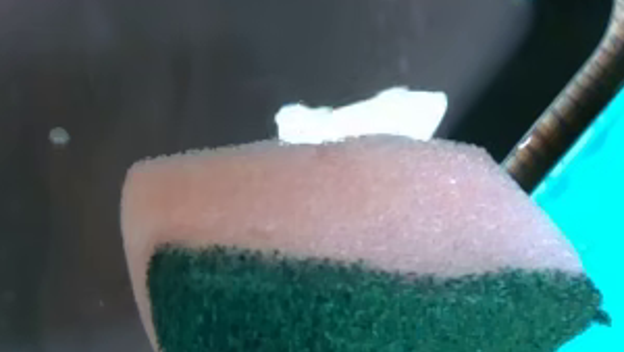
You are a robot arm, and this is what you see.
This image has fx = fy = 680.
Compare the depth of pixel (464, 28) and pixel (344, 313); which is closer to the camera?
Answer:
pixel (344, 313)
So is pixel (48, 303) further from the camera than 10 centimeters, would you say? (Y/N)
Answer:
Y
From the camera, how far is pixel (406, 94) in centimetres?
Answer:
24.7
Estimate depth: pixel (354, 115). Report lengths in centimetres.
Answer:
24.5
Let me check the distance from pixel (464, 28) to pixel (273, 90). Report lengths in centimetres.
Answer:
7.1
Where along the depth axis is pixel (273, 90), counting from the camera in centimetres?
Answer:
24.0
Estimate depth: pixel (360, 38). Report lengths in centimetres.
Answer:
24.1
